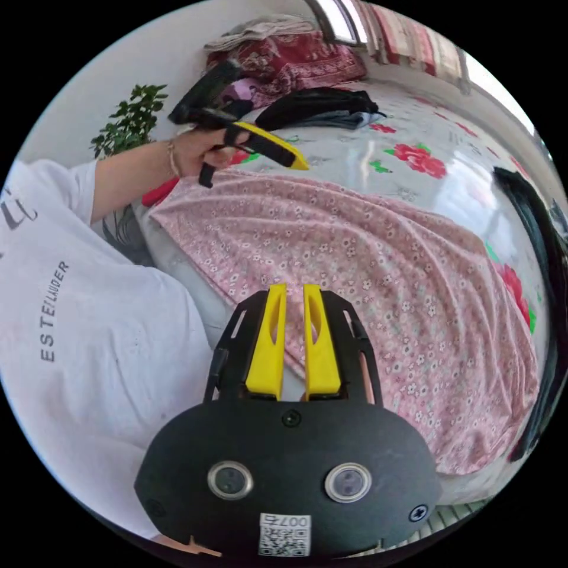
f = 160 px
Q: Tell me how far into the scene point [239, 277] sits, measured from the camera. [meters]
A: 0.236
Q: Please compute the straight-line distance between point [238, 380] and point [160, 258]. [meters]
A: 0.406
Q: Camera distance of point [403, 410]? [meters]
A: 0.129
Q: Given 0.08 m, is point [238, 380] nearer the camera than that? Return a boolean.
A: true
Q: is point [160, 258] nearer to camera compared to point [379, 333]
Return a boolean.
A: false
